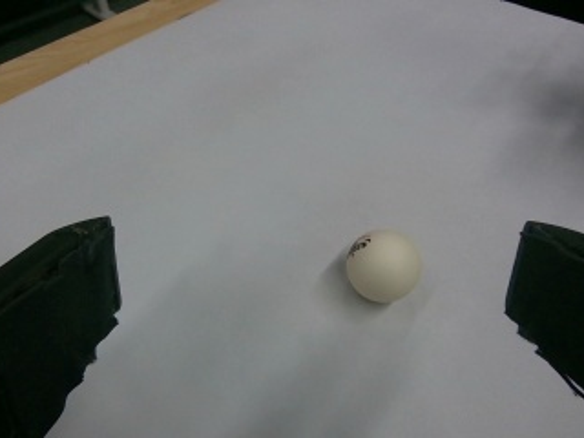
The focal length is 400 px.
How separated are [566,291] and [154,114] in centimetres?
31.8

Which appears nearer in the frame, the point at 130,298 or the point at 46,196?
the point at 130,298

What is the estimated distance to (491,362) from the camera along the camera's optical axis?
0.701 feet

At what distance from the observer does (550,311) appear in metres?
0.071

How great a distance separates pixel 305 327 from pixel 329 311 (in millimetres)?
17

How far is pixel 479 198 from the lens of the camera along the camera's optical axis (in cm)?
28.7

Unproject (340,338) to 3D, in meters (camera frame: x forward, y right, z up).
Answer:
(0.216, 0.026, -0.065)

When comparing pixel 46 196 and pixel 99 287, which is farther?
pixel 46 196

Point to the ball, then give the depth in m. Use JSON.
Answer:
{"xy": [382, 265], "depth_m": 0.205}

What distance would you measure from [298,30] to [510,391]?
1.231ft

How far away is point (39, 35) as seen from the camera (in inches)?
62.69

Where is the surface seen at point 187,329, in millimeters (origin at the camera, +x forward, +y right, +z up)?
(213, -57, -60)

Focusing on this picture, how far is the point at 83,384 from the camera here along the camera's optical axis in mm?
192

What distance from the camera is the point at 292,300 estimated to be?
0.228m

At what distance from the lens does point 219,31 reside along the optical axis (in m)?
0.410

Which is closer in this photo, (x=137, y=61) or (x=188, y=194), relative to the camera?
(x=188, y=194)

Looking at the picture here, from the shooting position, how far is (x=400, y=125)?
332 mm

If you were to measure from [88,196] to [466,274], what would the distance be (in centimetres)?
25.2
